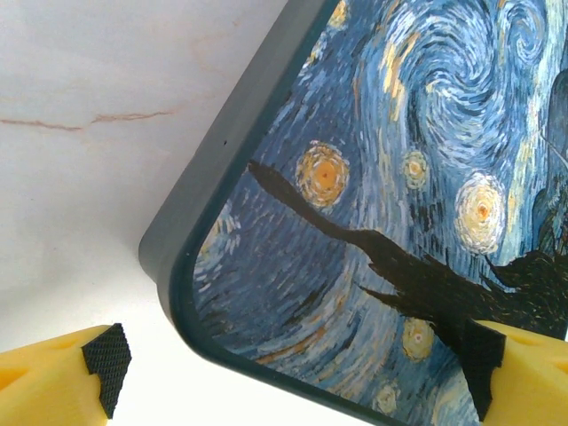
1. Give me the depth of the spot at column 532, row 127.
roughly 111 millimetres
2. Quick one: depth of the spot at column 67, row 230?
roughly 113 millimetres
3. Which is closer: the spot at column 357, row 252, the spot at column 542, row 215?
the spot at column 357, row 252
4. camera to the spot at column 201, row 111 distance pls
roughly 135 millimetres
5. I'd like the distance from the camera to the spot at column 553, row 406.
roughly 62 millimetres
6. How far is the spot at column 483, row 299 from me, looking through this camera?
roughly 97 millimetres
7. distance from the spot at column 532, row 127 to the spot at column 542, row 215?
roughly 29 millimetres
